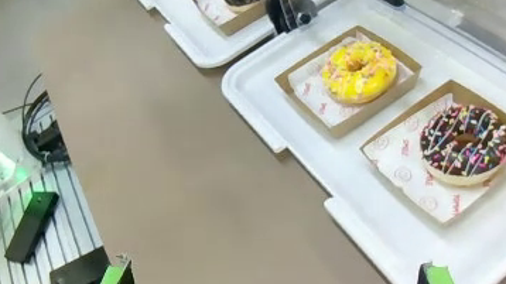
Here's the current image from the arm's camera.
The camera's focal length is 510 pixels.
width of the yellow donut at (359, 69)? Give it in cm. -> 9.0 centimetres
